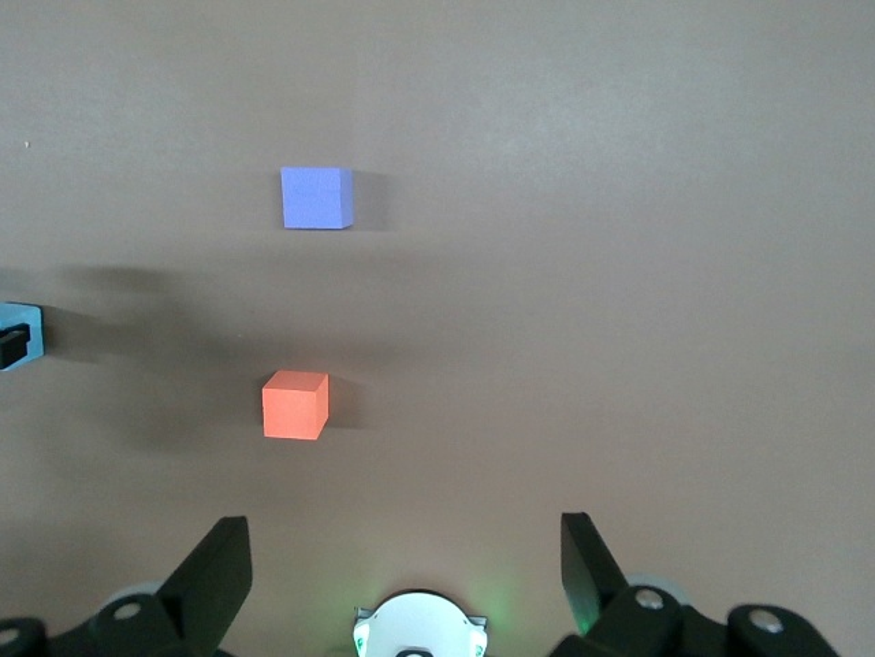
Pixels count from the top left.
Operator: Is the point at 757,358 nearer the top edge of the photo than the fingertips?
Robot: Yes.
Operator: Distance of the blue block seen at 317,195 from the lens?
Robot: 20.8 inches.
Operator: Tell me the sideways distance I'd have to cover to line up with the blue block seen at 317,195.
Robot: Left: 4.3 inches.
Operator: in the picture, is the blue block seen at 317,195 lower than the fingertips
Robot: No.
